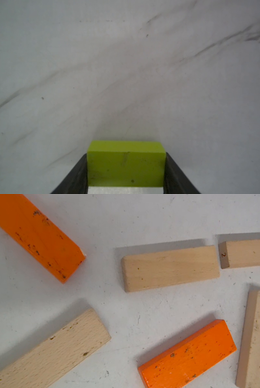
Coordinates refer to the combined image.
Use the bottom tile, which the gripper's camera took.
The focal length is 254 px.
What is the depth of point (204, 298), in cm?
24.7
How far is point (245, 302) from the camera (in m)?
0.259
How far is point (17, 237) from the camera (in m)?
0.194
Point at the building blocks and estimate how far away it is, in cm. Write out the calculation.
Position in the image: (184, 358)
Opposite edges: (145, 387), (230, 334)
Apparent size = sqrt((230 - 145)^2 + (387 - 334)^2) = 100 px
True size ≈ 9.0 cm
Depth = focal length * true size / apparent size = 254 * 9.0 / 100 = 22.9 cm
